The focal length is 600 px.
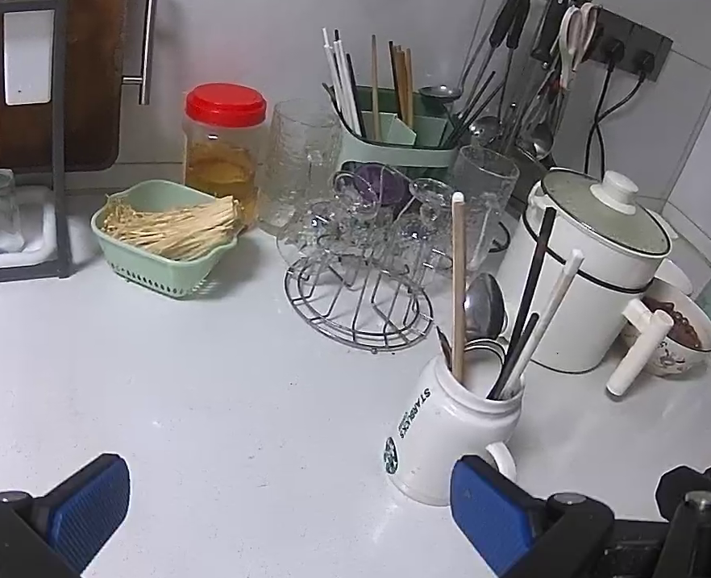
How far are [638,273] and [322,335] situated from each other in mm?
343

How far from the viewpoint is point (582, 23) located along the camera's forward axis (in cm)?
67.4

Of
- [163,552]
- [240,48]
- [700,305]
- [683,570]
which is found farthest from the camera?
[700,305]

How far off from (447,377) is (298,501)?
15.3cm

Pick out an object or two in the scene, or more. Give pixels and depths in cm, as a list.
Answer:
- green utensil holder (402, 137): 74.1 cm
- green basket (168, 242): 58.3 cm
- white counter (132, 399): 48.7 cm
- white mug (442, 439): 43.6 cm

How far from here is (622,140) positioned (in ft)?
3.378

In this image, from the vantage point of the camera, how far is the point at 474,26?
776 millimetres

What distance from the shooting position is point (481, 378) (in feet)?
1.464

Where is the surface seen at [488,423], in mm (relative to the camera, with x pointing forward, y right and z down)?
(423, 97, 96)

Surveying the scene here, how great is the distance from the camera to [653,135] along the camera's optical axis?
105.3 cm

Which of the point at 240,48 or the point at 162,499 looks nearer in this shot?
the point at 162,499

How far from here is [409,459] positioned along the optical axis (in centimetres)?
46.5

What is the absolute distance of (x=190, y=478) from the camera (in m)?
0.442

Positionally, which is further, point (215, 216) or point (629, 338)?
point (629, 338)

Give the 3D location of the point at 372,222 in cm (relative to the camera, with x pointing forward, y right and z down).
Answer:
(63.9, 1.8, -7.1)

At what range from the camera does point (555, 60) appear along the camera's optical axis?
71.9cm

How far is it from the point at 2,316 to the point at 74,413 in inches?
5.84

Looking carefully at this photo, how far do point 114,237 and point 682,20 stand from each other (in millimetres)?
998
